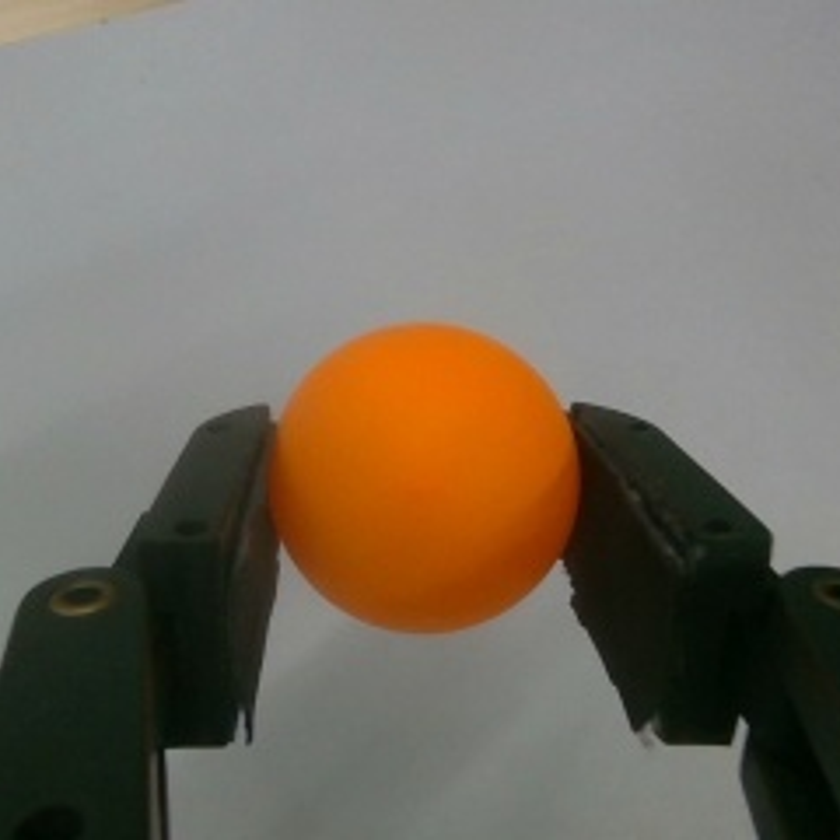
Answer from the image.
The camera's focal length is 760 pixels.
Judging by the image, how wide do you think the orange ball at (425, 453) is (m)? About 0.034 meters.
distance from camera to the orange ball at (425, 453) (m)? 0.073 meters or so.
